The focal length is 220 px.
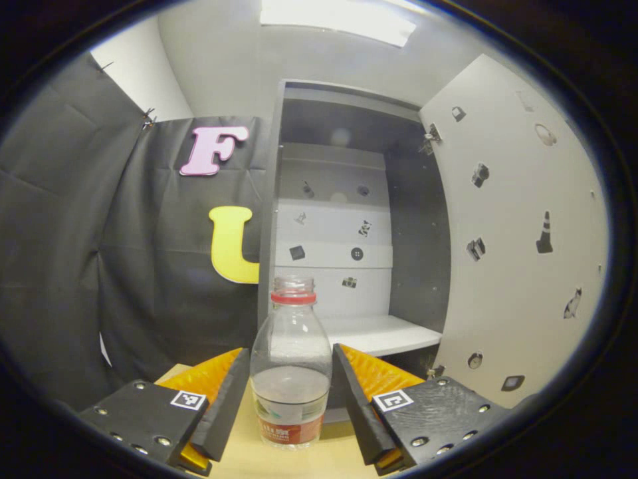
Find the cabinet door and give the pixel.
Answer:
(522,239)

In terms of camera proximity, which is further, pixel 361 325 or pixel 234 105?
pixel 234 105

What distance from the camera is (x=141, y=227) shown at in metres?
0.604

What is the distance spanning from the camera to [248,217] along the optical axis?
0.717 m

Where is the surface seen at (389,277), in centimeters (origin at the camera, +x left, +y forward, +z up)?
(-22.0, 62.6, -13.2)

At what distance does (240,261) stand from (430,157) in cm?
66.5

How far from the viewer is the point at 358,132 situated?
1.852 ft

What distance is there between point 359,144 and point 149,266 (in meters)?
0.894

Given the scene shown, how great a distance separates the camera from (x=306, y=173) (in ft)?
2.099

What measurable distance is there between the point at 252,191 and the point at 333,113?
465 millimetres

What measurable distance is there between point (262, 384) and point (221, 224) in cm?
67.7

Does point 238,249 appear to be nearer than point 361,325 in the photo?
No

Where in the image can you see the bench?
[252,460]

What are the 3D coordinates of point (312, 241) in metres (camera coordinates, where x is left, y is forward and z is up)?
(0.017, 0.602, -0.005)

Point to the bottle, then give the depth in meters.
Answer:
[292, 363], 0.110 meters

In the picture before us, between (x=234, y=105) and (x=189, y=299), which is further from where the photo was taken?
(x=234, y=105)

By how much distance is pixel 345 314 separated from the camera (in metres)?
0.585

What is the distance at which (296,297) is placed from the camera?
12.7 cm

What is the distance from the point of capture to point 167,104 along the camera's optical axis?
1.327 metres

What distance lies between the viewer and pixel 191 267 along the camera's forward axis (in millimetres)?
636
